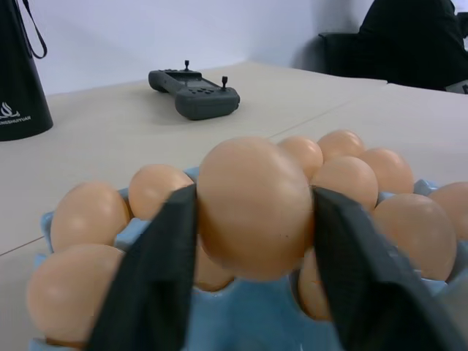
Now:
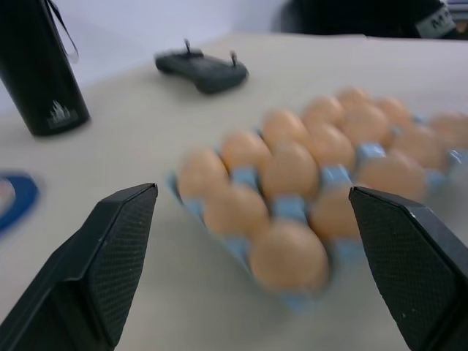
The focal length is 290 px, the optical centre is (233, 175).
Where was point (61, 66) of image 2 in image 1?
[21, 67]
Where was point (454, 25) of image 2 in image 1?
out of view
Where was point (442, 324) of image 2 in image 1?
on the gripper
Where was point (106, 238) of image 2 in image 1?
on the gripper
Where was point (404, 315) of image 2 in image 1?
on the gripper
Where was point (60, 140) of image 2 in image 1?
[7, 146]
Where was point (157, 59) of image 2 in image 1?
[151, 76]
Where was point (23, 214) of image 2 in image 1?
out of view
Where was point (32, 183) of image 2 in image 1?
out of view
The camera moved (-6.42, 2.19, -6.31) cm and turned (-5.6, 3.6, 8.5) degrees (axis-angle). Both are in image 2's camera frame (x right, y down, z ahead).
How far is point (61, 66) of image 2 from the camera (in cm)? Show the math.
In image 1: (21, 67)
Lens distortion: small
Corrected for the turn = (21, 67) rotated by (5.6, -3.6, -8.5) degrees = (-35, 64)
Disparity in x = -35 - 61 = -96 px
Pixels from centre = -35 - 233 = -268 px
Depth = (focal length * move right - pixels from centre * move ahead) / disparity = (290 * (-6.42) - (-268) * (-6.31)) / (-96) = (-1861.8 - 1691.08) / (-96) = -3552.88 / (-96) = 37.0 cm
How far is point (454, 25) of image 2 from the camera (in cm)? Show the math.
In image 1: out of view, so can't triangulate
Estimated depth ~ 90.4 cm
